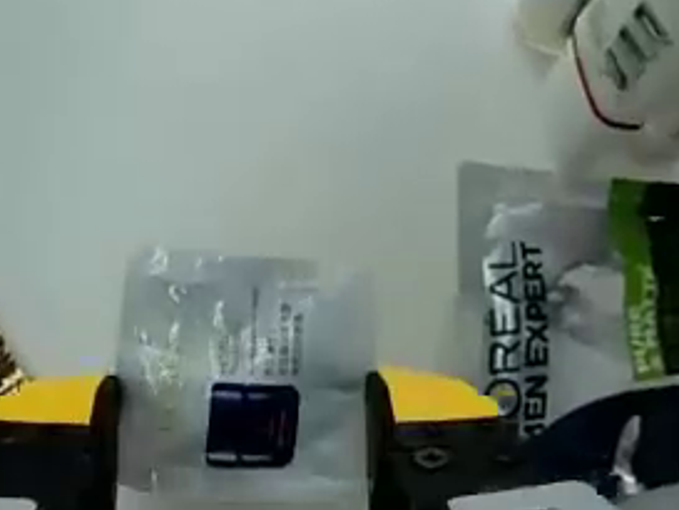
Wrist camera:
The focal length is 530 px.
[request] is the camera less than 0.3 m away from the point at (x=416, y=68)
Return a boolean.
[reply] true
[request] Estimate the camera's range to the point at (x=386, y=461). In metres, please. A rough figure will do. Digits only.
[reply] 0.08
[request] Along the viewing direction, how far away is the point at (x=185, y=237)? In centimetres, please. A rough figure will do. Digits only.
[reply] 15
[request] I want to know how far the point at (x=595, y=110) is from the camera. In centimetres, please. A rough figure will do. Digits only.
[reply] 15
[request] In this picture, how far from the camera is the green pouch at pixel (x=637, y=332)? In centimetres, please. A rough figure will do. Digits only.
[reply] 16
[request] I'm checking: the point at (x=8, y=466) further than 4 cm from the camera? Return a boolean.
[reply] true
